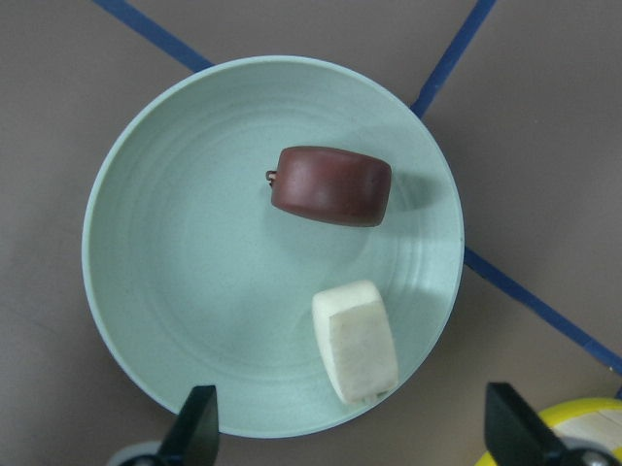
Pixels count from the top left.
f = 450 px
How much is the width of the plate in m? Close to 0.196 metres.
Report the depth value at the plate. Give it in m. I'd say 0.245 metres.
